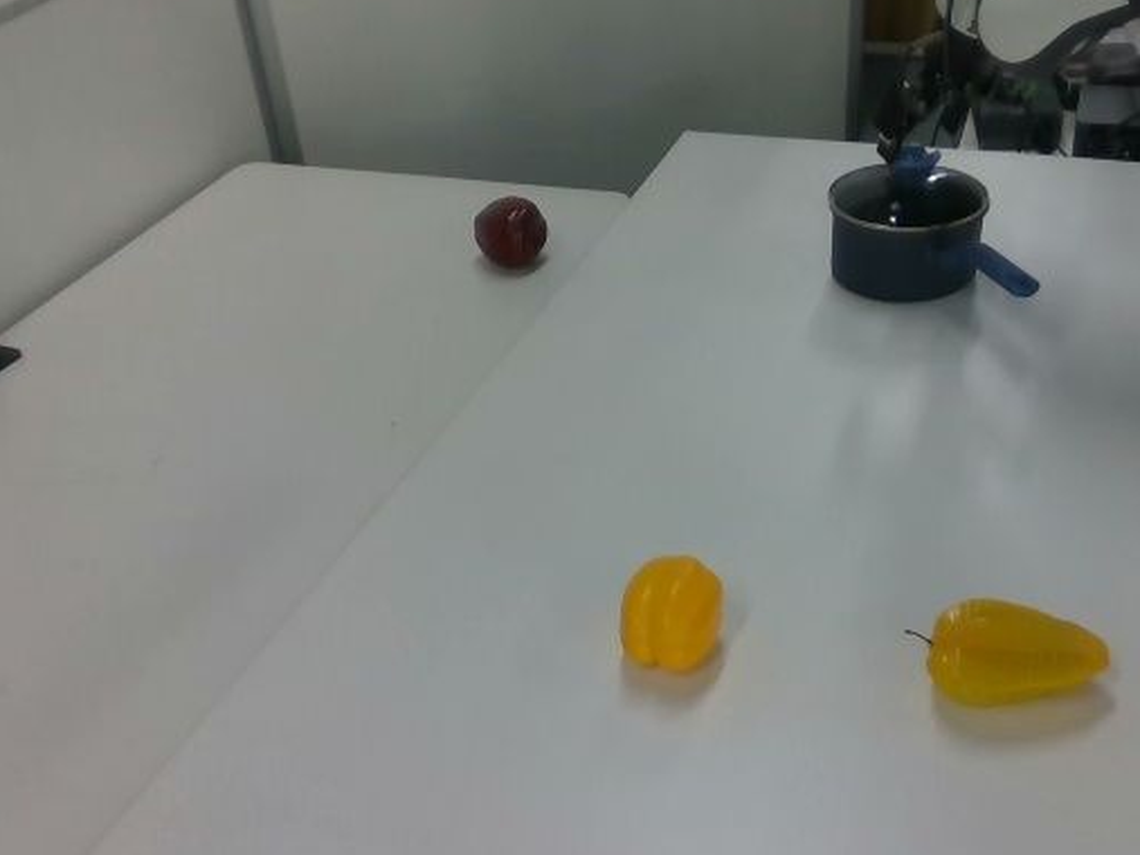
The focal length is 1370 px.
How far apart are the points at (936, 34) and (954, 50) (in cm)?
2.5
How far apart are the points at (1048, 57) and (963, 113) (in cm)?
30.5
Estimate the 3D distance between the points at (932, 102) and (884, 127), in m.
0.051
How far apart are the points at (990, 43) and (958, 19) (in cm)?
13.4
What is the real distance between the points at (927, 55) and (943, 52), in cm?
2.2
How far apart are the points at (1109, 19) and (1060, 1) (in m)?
0.042
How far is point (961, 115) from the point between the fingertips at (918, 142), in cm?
5.1
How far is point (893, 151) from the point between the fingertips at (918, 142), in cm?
5.2
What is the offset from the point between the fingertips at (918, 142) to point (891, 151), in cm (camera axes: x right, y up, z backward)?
-3.6, -1.8, 3.5
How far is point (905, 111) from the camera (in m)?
1.348
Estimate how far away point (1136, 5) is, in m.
1.061
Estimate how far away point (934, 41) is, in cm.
131.9
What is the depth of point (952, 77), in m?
1.328
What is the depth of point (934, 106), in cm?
136.6
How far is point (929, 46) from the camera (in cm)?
132.7
